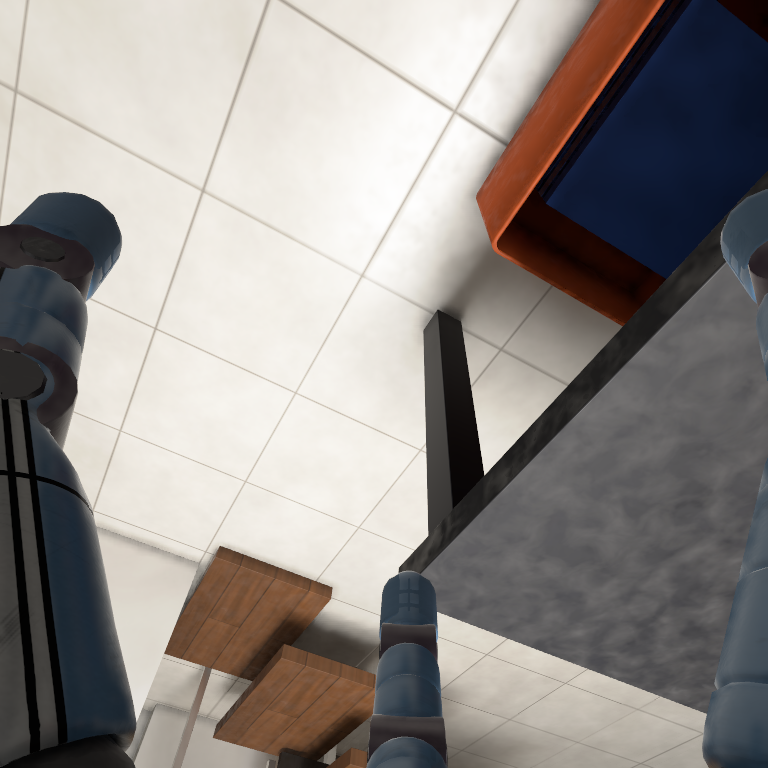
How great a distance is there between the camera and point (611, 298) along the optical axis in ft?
3.56

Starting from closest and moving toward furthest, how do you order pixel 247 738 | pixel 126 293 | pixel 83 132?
pixel 83 132, pixel 126 293, pixel 247 738

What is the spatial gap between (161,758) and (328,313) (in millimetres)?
2314

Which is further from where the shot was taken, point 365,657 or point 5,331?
point 365,657

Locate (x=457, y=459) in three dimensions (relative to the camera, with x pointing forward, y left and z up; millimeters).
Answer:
(874, -120, -124)

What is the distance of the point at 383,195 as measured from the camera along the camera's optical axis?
45.93 inches

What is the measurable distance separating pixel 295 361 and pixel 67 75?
2.525 ft

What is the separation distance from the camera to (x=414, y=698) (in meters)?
0.13

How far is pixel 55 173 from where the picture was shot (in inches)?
46.25

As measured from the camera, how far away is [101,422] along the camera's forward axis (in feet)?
5.17

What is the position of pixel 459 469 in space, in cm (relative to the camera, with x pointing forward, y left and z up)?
(85.6, -12.1, -13.7)

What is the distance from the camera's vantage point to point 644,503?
24.74 inches

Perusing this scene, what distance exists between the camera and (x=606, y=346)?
56.5cm

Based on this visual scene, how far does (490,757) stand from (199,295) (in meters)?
2.71

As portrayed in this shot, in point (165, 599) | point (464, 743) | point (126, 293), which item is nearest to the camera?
point (126, 293)

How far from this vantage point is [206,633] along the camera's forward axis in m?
2.10

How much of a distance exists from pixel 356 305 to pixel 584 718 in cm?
226.9

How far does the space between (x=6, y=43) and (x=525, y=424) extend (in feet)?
4.75

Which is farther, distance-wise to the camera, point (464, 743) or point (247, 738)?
point (464, 743)

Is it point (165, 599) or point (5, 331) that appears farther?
point (165, 599)

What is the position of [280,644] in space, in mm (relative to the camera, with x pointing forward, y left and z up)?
(2114, 410, -1032)

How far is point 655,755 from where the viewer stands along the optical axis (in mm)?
2603

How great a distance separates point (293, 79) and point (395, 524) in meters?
1.30
